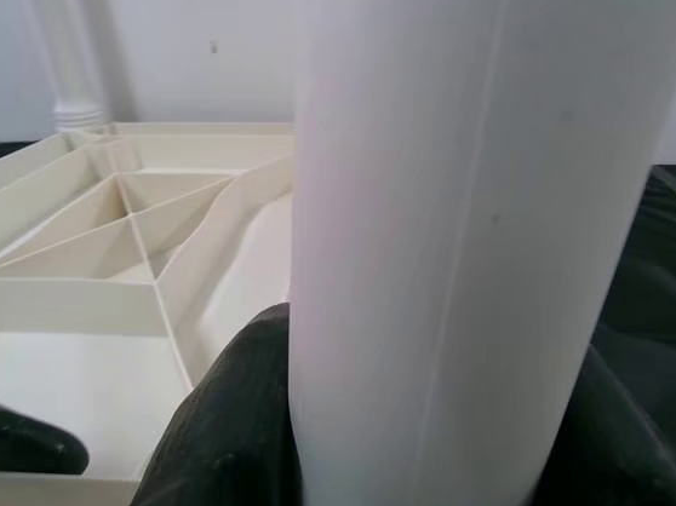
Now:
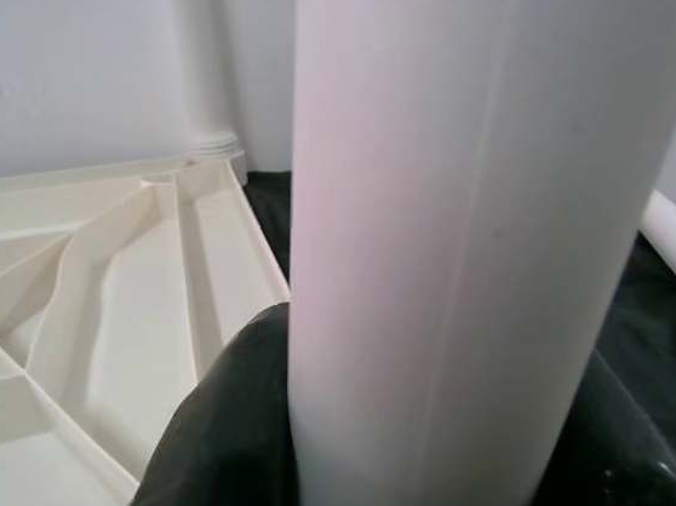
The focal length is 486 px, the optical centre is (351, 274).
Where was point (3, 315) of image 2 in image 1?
[164, 235]
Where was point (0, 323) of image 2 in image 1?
[162, 241]
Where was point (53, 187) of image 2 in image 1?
[237, 135]
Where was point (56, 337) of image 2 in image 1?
[191, 261]
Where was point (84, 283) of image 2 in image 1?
[229, 222]
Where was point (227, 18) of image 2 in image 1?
out of view
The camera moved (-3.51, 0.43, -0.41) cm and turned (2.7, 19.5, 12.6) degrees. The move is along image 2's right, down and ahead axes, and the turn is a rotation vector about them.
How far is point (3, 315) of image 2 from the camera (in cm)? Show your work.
Match in image 1: (164, 235)
Lens distortion: small
Without the rotation = (164, 235) rotated by (-2.7, -19.5, -12.6) degrees = (-66, 324)
Disparity in x = -66 - 3 = -69 px
Pixels from centre = -66 - 351 = -417 px
Depth = (focal length * move right - pixels from centre * move ahead) / disparity = (486 * (-3.51) - (-417) * (-0.41)) / (-69) = (-1705.86 - 170.97) / (-69) = -1876.83 / (-69) = 27.2 cm
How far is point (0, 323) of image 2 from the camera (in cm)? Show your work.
Match in image 1: (162, 241)
Lens distortion: small
Without the rotation = (162, 241) rotated by (-2.7, -19.5, -12.6) degrees = (-67, 332)
Disparity in x = -67 - 0 = -67 px
Pixels from centre = -67 - 351 = -418 px
Depth = (focal length * move right - pixels from centre * move ahead) / disparity = (486 * (-3.51) - (-418) * (-0.41)) / (-67) = (-1705.86 - 171.38) / (-67) = -1877.24 / (-67) = 28.0 cm
